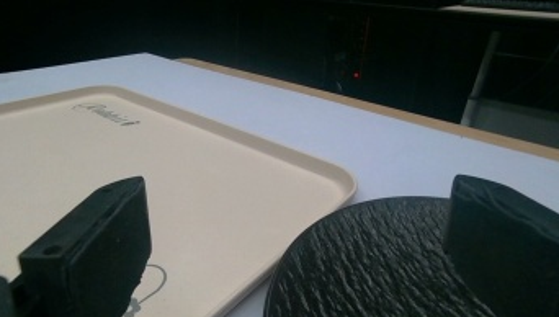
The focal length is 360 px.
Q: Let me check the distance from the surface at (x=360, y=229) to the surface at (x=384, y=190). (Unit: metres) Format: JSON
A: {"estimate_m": 0.087}
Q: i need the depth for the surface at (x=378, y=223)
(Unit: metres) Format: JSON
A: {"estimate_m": 0.215}
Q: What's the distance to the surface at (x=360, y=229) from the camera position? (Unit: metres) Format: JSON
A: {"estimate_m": 0.209}
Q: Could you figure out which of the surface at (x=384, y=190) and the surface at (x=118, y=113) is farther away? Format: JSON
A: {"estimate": "surface at (x=118, y=113)"}
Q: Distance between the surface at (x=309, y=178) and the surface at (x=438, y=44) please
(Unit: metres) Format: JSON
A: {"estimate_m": 1.590}
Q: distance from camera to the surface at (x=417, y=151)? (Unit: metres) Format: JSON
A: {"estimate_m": 0.354}
